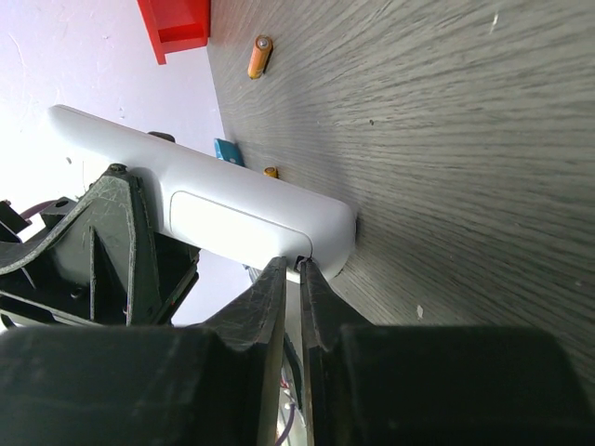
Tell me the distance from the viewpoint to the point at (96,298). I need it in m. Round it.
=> The camera is 0.17 m from the point at (96,298).
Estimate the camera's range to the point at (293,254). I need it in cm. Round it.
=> I'd estimate 15 cm.
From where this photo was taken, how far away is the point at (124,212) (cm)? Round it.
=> Depth: 14 cm.
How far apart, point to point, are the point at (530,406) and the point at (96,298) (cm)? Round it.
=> It comes to 18 cm.
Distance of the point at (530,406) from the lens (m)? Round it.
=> Approximately 0.03 m.
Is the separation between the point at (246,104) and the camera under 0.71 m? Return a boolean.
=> true
